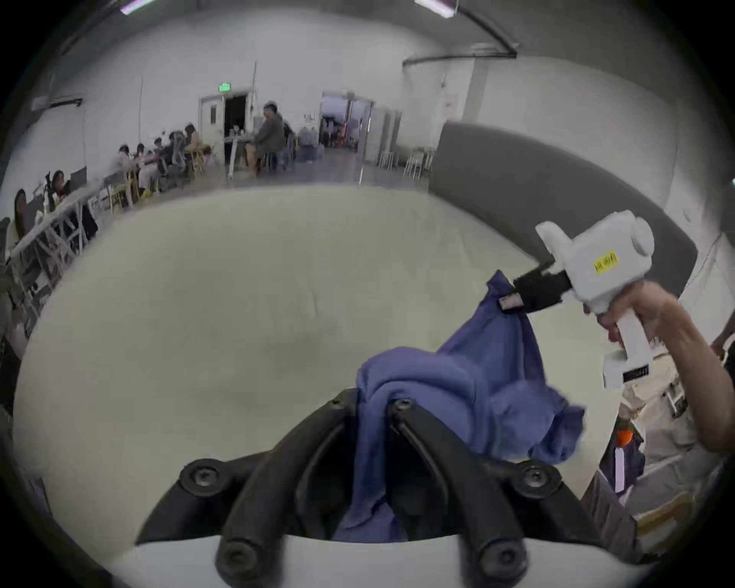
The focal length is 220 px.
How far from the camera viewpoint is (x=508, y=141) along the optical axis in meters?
0.715

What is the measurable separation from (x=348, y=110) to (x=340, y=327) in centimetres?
770.4

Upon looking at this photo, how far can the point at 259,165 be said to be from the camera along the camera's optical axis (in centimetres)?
328.0

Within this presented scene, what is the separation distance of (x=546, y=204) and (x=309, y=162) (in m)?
5.813

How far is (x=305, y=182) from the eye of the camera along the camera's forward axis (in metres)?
3.306

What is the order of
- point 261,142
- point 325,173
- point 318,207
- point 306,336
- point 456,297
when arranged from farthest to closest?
1. point 325,173
2. point 261,142
3. point 318,207
4. point 456,297
5. point 306,336

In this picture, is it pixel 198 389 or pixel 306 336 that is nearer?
pixel 198 389

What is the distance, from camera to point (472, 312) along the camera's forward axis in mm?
438

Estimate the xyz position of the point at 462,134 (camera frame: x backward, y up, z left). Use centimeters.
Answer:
(-94.0, 90.4, -53.5)

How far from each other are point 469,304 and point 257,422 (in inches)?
17.90

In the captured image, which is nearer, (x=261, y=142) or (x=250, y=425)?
(x=250, y=425)

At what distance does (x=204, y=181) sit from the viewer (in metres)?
3.081

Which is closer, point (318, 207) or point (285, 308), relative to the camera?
point (285, 308)

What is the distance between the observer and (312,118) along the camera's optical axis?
4889 millimetres

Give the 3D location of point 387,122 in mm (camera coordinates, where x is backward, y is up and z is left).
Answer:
(-4966, 4935, -575)

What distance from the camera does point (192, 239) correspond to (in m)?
0.503

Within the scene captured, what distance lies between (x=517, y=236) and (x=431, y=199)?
55.3 centimetres

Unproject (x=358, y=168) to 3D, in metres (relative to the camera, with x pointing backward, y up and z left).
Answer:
(-5.123, 3.325, 0.246)

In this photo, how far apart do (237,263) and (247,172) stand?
402.9 cm

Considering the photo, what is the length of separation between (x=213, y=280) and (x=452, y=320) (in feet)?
1.648

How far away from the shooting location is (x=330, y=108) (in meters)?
5.008

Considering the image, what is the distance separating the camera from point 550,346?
38.4 centimetres

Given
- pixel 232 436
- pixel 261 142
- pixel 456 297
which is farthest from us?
pixel 261 142
